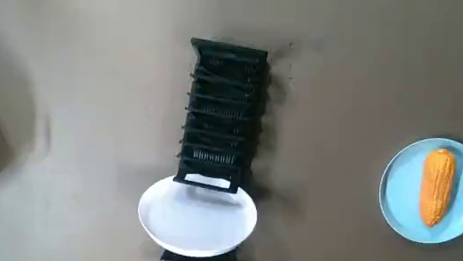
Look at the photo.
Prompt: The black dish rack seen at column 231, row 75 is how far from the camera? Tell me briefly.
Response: It's 57.6 cm away.

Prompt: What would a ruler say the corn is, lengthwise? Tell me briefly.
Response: around 13.3 cm

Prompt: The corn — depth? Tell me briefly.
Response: Roughly 56.5 cm.

